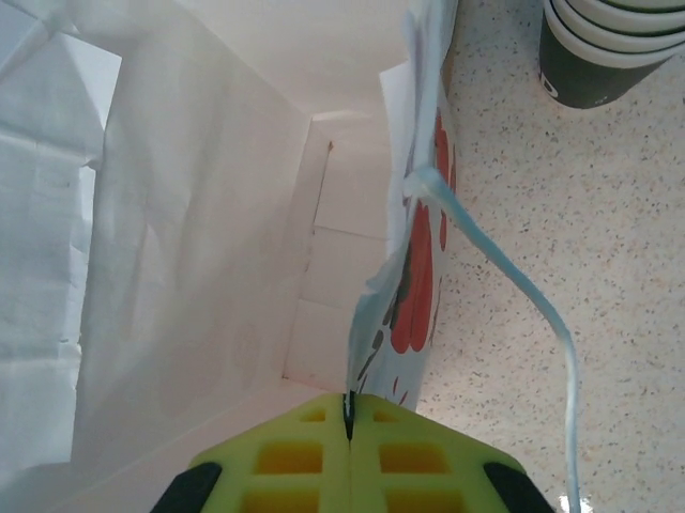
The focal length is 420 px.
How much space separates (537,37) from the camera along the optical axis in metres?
0.311

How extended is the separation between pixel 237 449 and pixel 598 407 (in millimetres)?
312

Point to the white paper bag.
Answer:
[193,213]

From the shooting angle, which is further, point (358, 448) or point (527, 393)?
point (527, 393)

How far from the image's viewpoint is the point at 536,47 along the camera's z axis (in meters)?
0.311

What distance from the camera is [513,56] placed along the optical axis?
31.5 centimetres

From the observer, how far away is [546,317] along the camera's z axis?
30.3 cm

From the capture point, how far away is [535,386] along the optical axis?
30.8 centimetres

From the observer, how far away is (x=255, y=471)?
2.47 inches

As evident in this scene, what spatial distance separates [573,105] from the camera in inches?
11.56

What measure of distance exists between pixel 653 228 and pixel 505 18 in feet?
0.619

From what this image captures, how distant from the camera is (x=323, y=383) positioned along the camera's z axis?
349 mm

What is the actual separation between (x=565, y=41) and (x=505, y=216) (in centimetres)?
12.9

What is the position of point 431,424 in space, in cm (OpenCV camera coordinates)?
(1.6, 2.9, 7.5)

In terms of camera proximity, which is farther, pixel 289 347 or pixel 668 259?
pixel 289 347

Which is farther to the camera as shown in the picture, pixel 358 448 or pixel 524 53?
pixel 524 53

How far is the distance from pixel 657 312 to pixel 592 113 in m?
0.148

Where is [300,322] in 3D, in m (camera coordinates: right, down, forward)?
(-0.037, 0.052, 0.356)
